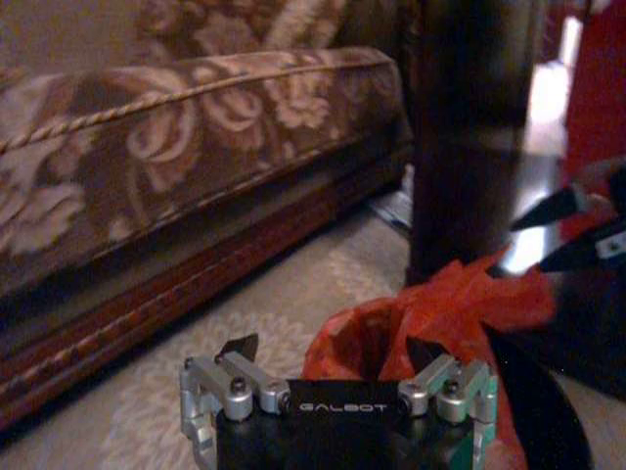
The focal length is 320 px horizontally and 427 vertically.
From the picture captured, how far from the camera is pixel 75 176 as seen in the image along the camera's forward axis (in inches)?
19.05

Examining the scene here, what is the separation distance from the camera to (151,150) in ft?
1.846

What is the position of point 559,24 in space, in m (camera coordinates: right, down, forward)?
(0.403, -0.267, 0.530)

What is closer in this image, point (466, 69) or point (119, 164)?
point (119, 164)

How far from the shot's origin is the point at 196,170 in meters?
0.625

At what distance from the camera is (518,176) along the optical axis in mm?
631

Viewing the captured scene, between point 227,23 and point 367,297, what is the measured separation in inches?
42.96

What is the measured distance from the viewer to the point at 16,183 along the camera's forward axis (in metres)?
0.436

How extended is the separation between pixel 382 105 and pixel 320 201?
1.121ft

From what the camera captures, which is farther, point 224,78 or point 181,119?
point 224,78

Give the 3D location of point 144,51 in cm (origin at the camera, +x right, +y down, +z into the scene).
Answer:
(-64.1, -51.6, 116.6)

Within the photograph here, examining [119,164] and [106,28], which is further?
[106,28]

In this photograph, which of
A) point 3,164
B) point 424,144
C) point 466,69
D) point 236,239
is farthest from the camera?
point 236,239

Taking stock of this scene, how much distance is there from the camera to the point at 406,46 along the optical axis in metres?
1.295

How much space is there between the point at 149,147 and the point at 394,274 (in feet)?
2.284

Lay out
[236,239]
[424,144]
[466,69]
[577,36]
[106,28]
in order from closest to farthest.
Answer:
[577,36]
[466,69]
[424,144]
[236,239]
[106,28]

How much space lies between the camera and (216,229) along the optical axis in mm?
782

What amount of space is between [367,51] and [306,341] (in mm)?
768

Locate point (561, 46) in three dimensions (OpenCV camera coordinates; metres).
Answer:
(0.411, -0.243, 0.535)

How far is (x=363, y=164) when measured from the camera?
1.218 m

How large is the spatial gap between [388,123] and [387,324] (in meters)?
1.023

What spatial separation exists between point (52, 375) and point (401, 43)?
4.374ft

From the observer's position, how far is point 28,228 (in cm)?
44.6
